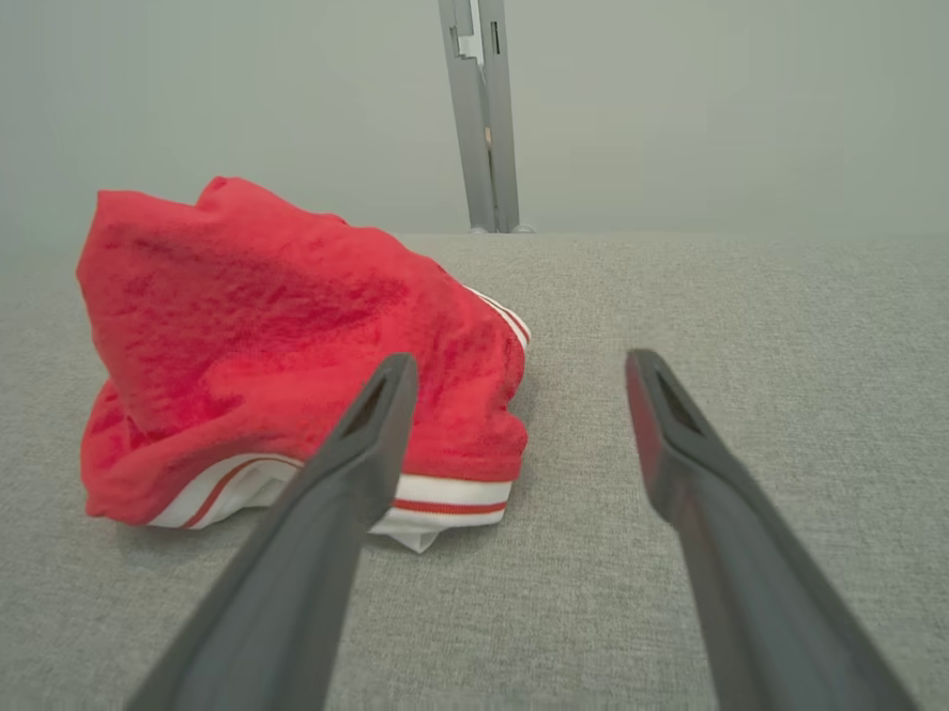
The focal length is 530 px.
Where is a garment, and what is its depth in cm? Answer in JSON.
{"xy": [251, 297], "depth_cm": 20.8}
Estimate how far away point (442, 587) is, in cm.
18.9
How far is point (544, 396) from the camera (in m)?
0.261
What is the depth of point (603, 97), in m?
0.652
